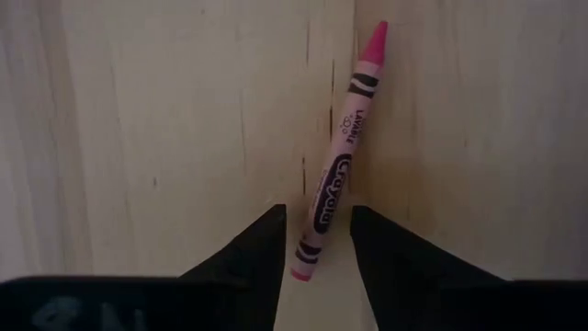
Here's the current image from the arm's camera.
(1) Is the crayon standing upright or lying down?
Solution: Lying down
(2) Work out how far the pink crayon at <342, 152> is from the camera's viewpoint. Report lengths in mm. No need to be exact.
Solution: 92 mm
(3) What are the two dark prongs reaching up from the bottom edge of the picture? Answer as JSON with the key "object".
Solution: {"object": "gripper fingers"}
(4) i need the depth for the point at <57, 268>
Report lengths in mm. No need to be exact.
Solution: 118 mm
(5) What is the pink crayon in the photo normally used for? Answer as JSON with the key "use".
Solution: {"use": "drawing and colouring"}
(6) Please identify which of the point at <3, 125> and the point at <435, 259> is nearest the camera.
Solution: The point at <435, 259>
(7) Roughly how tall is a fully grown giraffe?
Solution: A fully grown giraffe is roughly 4.5 to 5.5 metres tall.
(8) I want to know how far the pink crayon at <342, 152> is from the point at <3, 125>. Report lengths in mm. No need to be exact.
Solution: 127 mm
